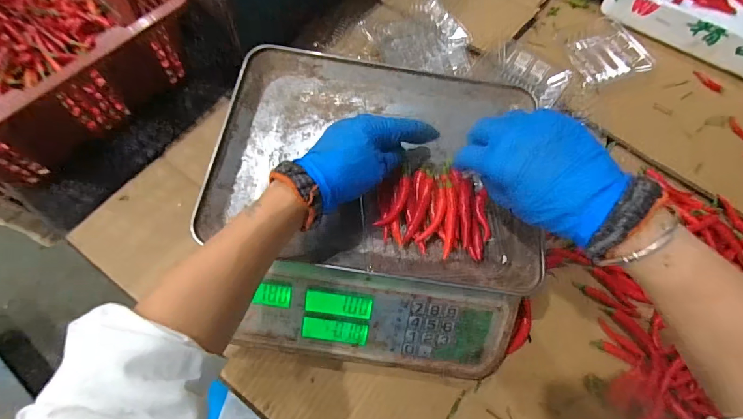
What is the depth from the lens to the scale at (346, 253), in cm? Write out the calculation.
Opposite edges: (201, 189), (546, 246)
True size parallel to the image plane ≈ 39.5 cm
Size in the image = √((546 − 201)² + (246 − 189)²) = 350 px
Focal length ≈ 380 px
Depth = focal length × true size / size in the image = 380 × 39.5 / 350 = 42.9 cm
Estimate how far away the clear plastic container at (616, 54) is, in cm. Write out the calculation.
Opposite edges: (582, 86), (647, 50)
True size parallel to the image plane ≈ 11.9 cm
Size in the image = √((647 − 582)² + (86 − 50)²) = 74 px
Depth = focal length × true size / size in the image = 380 × 11.9 / 74 = 61.1 cm
